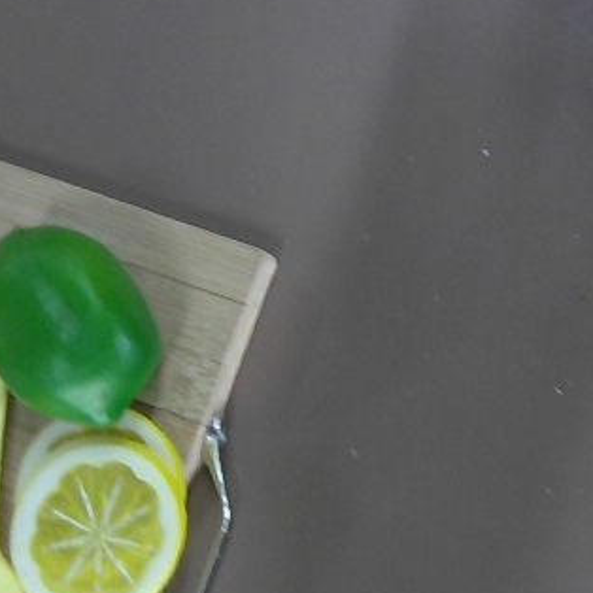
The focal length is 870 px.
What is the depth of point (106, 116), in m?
0.339
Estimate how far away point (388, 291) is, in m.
0.322
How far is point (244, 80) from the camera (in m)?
0.336
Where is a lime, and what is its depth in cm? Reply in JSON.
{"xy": [65, 321], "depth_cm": 26.9}
